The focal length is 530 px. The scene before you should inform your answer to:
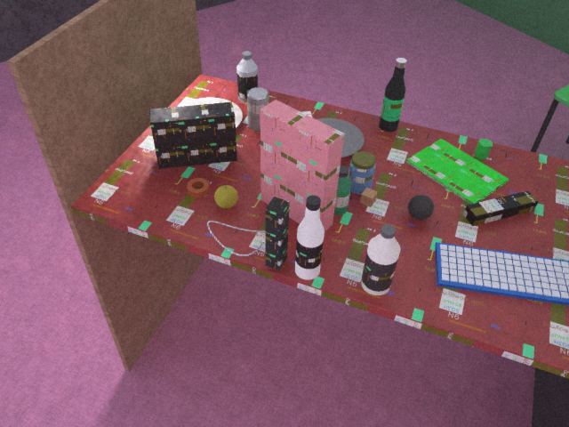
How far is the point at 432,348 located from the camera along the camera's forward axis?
83.53 inches

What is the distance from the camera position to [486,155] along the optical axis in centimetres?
156.3

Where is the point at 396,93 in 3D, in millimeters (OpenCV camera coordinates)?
(330, -354, 1564)

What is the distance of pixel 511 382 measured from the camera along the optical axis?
2.02 m

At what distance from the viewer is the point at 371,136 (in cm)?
164.3

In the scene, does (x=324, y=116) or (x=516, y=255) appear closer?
(x=516, y=255)

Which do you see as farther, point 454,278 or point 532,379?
point 532,379

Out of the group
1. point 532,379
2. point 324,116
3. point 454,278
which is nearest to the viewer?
point 454,278

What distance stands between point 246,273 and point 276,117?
1271 mm

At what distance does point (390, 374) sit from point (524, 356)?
979 mm

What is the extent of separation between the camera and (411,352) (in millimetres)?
2105

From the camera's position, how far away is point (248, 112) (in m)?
1.61

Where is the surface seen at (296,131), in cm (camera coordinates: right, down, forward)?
(2.7, -18.4, 117.9)

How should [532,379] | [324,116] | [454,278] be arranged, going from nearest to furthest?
[454,278] → [324,116] → [532,379]

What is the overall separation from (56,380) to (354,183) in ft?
4.54

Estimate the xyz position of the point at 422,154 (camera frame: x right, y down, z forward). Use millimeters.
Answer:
(411, -176, 1572)

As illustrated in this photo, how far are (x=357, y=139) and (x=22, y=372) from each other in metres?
1.53

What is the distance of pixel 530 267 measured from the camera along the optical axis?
1265mm

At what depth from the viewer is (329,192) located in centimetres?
125.5

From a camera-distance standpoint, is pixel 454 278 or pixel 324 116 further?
pixel 324 116

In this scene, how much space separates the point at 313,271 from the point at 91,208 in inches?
24.47

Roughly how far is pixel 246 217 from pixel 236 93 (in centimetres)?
59.2

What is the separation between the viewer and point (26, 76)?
112.7 centimetres
